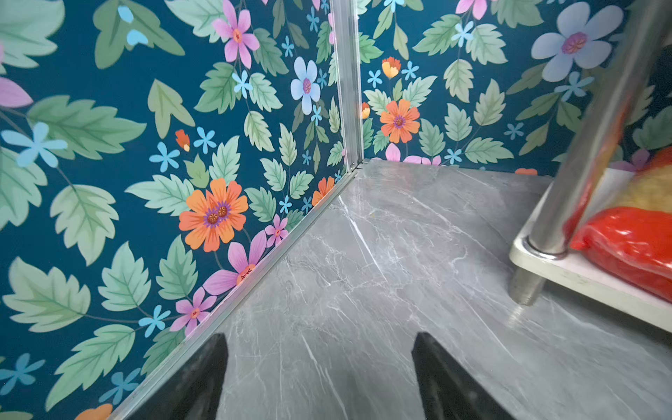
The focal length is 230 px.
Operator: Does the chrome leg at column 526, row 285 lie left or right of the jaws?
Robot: Right.
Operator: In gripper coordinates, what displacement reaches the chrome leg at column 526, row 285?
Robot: 7.8 in right, 2.7 in down and 4.2 in forward.
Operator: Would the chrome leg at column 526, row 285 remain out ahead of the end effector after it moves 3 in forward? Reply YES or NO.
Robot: YES.
